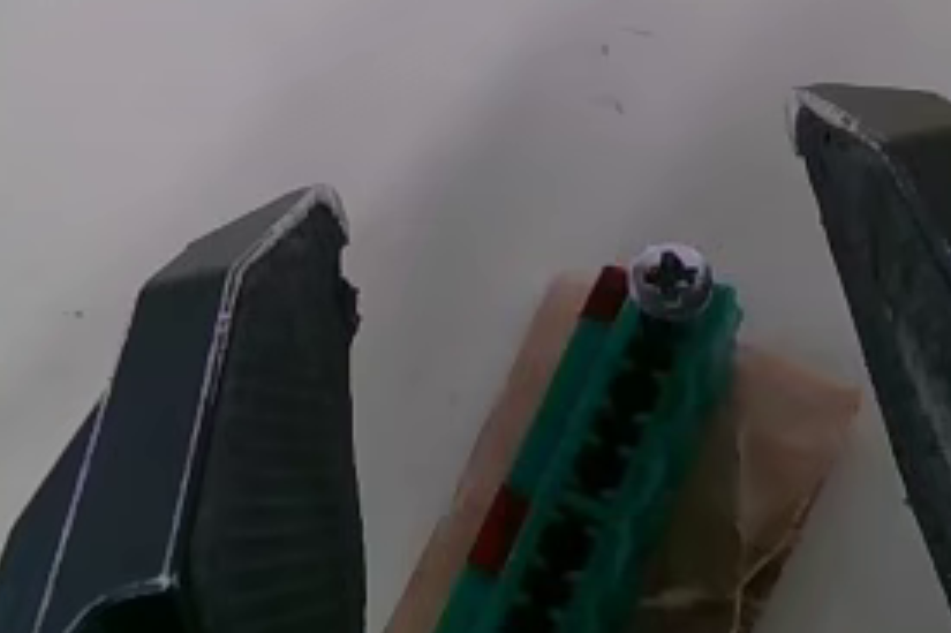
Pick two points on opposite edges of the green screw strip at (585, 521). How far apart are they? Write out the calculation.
Real size ≈ 1.3 cm
Edges: (504, 485), (652, 551)
Size in pixels = √((652 − 504)² + (551 − 485)²) = 162 px
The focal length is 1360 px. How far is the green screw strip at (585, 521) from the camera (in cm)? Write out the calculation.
Distance = focal length × real size / size in pixels = 1360 × 1.3 / 162 = 10.9 cm
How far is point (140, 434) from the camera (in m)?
0.072
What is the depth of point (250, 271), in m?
0.088
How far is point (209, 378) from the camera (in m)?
0.076
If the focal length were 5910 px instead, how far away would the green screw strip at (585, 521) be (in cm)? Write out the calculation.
Distance = focal length × real size / size in pixels = 5910 × 1.3 / 162 = 47.4 cm
